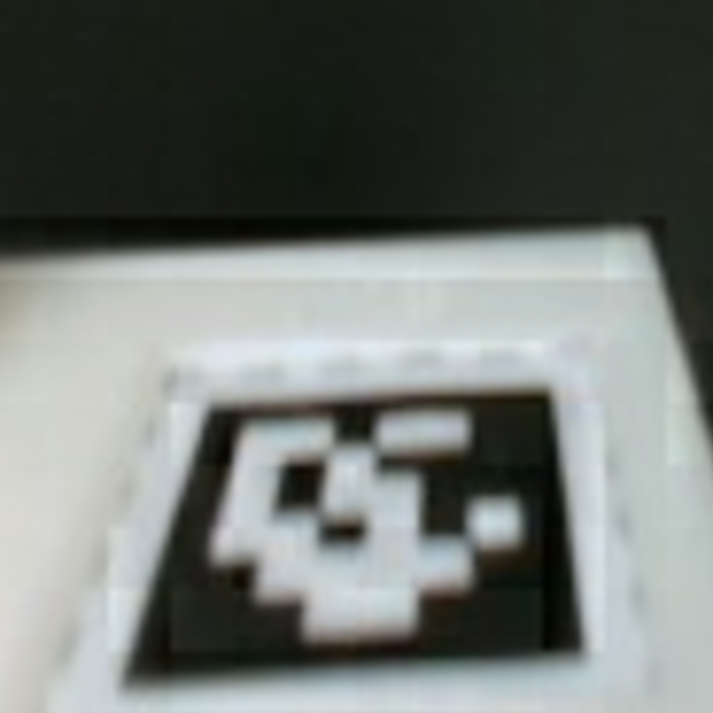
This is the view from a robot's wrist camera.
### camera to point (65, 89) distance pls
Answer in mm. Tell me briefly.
The camera depth at point (65, 89) is 136 millimetres.

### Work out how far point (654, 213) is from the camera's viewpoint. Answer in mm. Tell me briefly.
The picture puts point (654, 213) at a depth of 137 millimetres.

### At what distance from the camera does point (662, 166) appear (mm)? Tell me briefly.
In camera coordinates, point (662, 166) has a depth of 136 millimetres.

